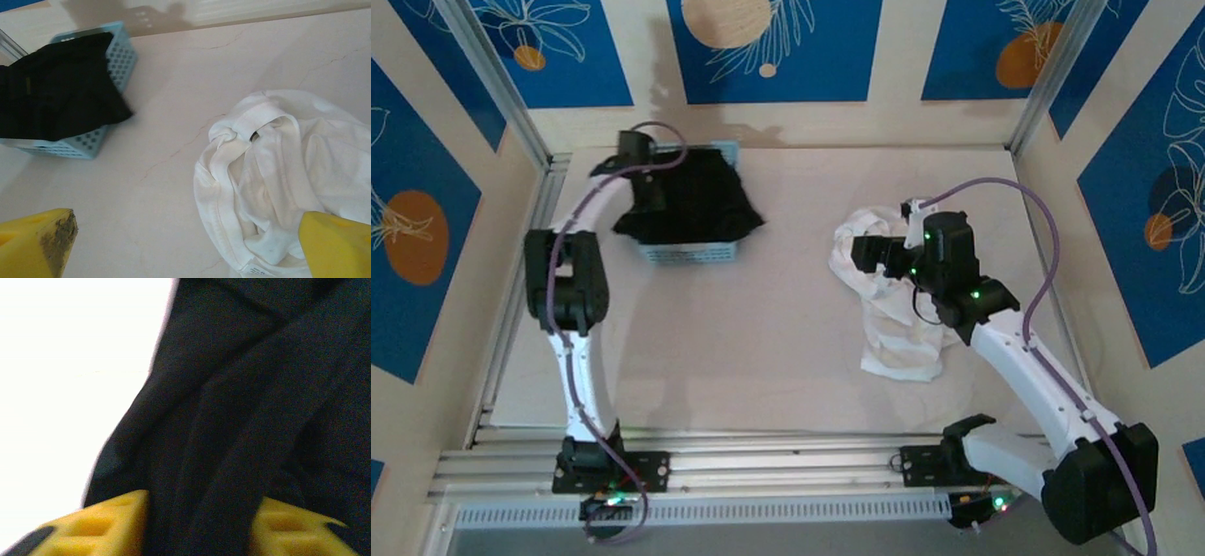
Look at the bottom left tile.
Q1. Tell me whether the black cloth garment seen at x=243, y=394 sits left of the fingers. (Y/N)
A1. N.

